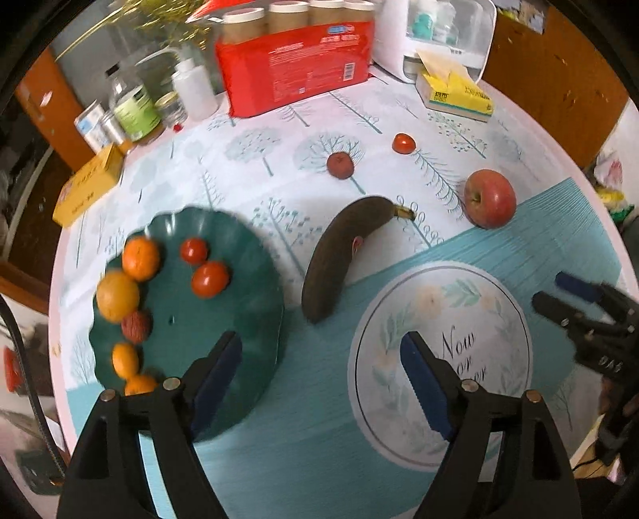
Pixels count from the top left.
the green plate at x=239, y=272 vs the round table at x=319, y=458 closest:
the round table
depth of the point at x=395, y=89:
0.367m
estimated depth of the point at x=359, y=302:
0.215m
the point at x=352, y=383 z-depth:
0.188m
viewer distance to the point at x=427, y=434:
0.164m
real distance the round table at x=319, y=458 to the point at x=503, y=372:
0.191m
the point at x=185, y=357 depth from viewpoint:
0.198m
